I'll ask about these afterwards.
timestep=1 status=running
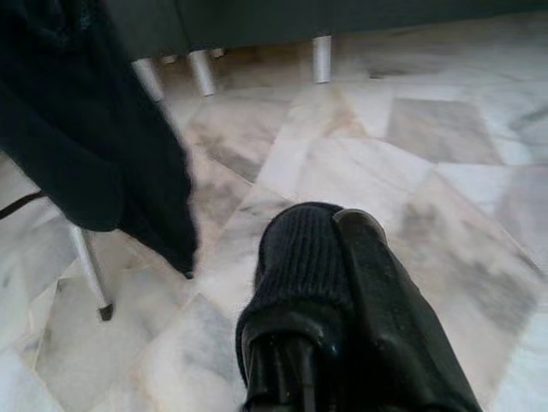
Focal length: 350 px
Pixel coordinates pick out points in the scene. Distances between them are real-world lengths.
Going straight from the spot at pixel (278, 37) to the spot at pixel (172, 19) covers 11.4 in.
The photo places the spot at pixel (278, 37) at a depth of 38.0 in.
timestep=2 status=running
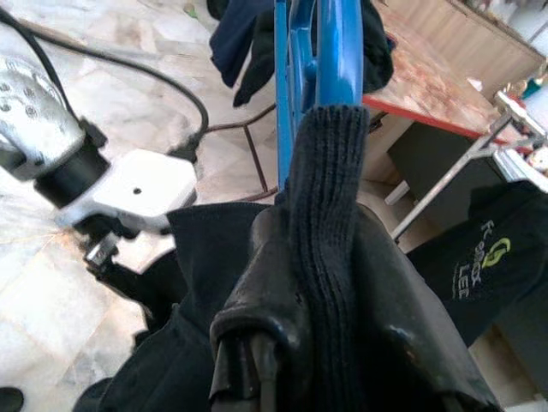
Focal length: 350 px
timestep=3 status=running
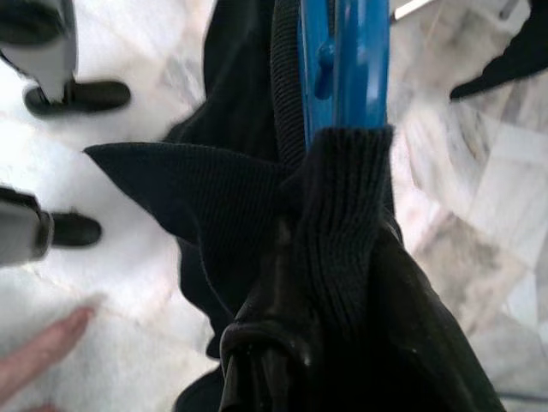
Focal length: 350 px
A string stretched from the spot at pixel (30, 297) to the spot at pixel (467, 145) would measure 46.2 in.
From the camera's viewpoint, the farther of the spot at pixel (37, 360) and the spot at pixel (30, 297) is the spot at pixel (30, 297).
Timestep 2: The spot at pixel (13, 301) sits 32.8 in from the camera.
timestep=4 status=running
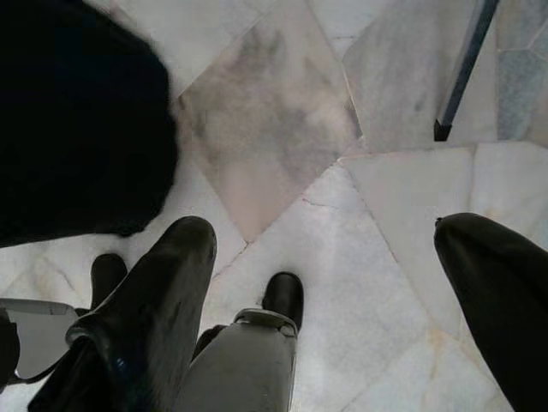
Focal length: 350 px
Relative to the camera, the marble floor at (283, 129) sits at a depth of 26.0 in.
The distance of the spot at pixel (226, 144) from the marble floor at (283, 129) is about 4.4 in.
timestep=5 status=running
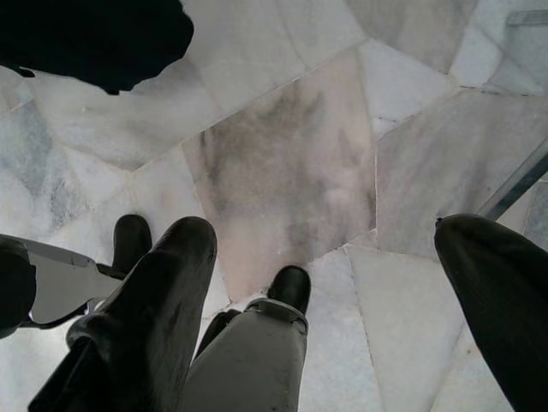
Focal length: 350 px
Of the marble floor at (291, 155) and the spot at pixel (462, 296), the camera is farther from the marble floor at (291, 155).
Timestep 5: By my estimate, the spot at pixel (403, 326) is 24.2 in from the camera.
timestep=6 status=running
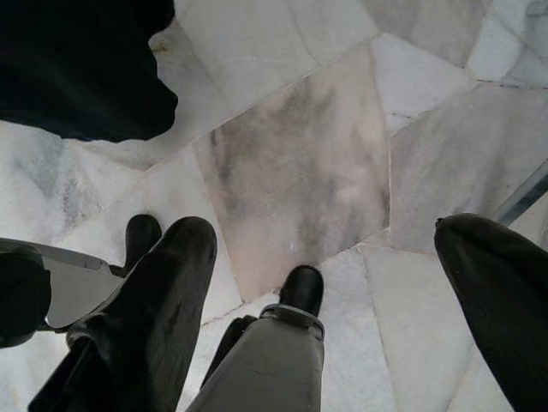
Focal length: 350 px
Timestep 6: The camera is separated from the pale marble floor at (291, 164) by 25.3 in.
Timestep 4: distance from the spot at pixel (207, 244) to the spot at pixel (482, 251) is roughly 2.7 in
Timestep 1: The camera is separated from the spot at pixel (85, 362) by 28.9 in.
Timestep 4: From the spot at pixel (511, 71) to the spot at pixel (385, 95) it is 8.9 in.
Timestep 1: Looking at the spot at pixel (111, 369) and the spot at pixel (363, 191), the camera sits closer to the spot at pixel (111, 369).
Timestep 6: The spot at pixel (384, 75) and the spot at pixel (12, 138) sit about 29.7 in from each other.
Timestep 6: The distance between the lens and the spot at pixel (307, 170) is 25.1 in.
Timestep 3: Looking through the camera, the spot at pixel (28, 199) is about 15.4 in away.
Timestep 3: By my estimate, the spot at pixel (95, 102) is 27.5 in from the camera.
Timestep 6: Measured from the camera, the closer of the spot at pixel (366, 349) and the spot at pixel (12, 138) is the spot at pixel (366, 349).
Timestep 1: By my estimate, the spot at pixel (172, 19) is 36.3 in from the camera.
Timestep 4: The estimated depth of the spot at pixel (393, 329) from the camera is 24.3 in.
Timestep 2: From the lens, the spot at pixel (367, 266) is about 2.5 in away.
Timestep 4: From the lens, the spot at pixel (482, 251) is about 3.1 in away.
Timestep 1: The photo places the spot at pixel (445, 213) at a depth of 32.8 in.
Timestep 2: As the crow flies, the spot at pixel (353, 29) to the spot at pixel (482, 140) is 34.0 in.
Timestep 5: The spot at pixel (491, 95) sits 24.7 in from the camera.
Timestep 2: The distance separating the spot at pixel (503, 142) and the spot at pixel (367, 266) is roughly 38.4 in.
